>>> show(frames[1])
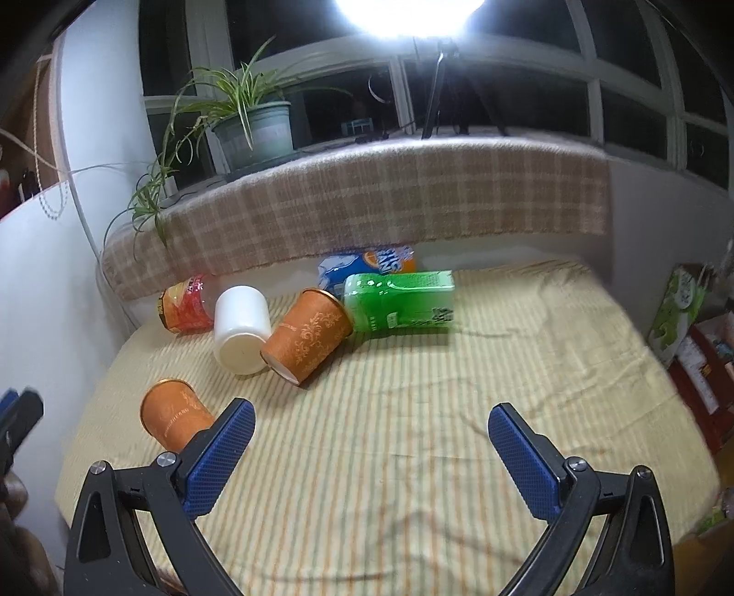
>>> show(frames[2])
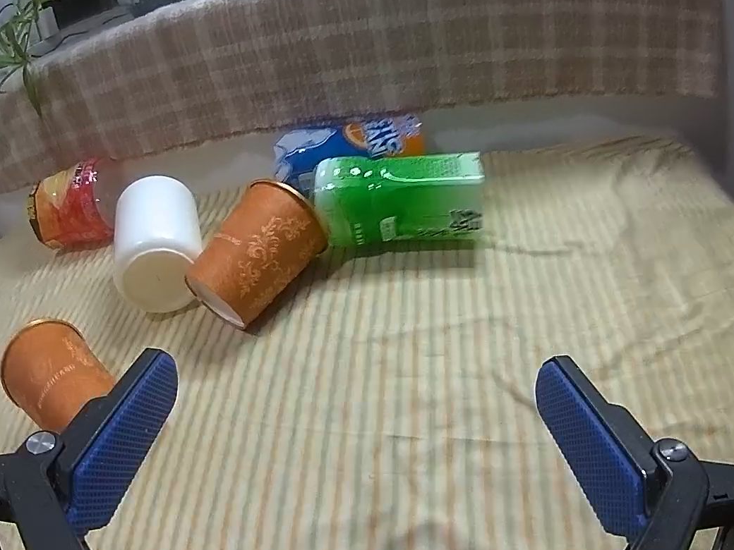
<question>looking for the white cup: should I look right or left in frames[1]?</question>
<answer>left</answer>
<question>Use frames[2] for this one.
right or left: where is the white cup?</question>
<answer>left</answer>
